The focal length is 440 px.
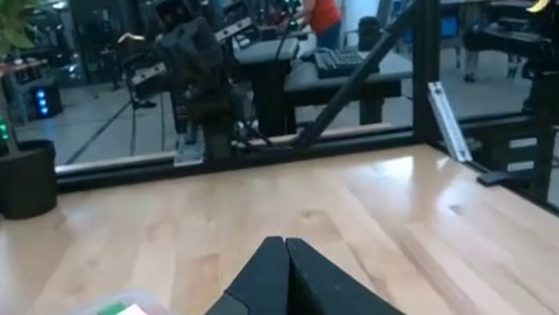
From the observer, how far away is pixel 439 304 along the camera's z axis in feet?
1.21

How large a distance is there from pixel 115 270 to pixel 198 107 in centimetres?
33.5

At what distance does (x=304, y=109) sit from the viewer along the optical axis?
1.20 metres

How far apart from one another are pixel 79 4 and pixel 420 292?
198.08 inches

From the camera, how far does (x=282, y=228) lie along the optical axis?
1.742 ft

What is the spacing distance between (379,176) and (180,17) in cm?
35.9

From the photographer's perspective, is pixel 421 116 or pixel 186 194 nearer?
pixel 186 194

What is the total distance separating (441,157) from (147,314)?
548mm

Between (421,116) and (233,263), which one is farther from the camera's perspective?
(421,116)

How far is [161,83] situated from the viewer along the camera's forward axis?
0.58m

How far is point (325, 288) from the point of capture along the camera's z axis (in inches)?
3.04

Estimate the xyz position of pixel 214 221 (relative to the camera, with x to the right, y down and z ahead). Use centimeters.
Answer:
(-8.5, 8.3, 56.6)

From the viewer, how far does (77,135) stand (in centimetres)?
385.1

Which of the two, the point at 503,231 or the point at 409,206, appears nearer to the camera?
the point at 503,231

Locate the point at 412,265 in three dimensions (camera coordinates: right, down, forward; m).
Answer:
(0.127, 0.104, 0.429)

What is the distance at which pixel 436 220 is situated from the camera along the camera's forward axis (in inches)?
20.35

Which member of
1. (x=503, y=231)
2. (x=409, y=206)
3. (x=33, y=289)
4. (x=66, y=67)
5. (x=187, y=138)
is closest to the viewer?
(x=33, y=289)

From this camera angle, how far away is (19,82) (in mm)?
4506

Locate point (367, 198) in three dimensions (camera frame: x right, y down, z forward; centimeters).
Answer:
(11.6, 5.5, 59.5)

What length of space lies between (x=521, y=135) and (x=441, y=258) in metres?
0.47

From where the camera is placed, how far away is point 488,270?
0.41 metres

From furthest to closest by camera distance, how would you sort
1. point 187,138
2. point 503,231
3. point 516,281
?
point 187,138, point 503,231, point 516,281

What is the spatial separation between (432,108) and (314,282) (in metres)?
0.73
